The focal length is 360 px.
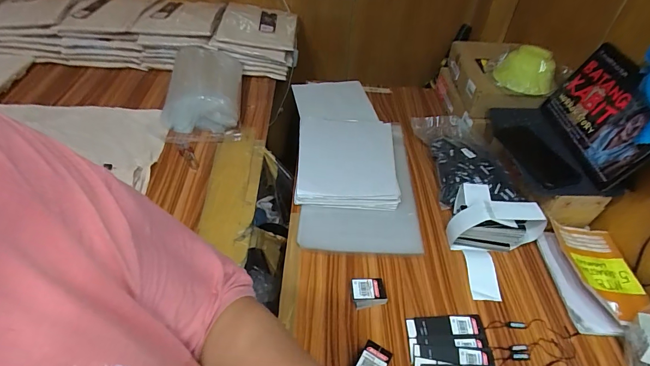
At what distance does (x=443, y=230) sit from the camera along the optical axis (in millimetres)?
692

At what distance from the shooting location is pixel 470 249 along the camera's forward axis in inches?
26.24

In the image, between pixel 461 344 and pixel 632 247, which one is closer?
pixel 461 344

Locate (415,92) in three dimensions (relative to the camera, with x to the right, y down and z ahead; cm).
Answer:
(27.6, -27.2, 109.1)

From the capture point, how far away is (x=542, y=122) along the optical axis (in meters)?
0.79

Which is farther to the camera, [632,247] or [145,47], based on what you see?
[145,47]

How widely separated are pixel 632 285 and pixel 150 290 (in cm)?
74.4

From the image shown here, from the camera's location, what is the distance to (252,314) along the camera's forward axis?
30.4 centimetres

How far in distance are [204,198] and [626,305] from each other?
2.533 ft

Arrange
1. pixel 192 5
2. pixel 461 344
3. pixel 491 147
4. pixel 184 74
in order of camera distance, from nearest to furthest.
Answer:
1. pixel 461 344
2. pixel 491 147
3. pixel 184 74
4. pixel 192 5

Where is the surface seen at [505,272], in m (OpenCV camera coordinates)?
(0.326, 0.162, 0.633)

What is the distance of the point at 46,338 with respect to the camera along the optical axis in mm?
175

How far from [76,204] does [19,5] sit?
3.959ft

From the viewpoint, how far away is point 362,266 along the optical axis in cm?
61.6

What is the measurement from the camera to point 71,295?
18.9 cm

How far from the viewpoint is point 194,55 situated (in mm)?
1002

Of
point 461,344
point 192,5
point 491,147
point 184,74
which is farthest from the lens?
point 192,5

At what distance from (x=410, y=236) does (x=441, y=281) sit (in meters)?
0.11

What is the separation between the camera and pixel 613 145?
0.64 meters

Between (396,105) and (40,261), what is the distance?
40.71 inches

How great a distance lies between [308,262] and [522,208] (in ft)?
1.28

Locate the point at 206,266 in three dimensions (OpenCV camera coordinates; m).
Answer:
(-0.106, 0.075, 0.325)

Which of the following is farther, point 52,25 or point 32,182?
point 52,25
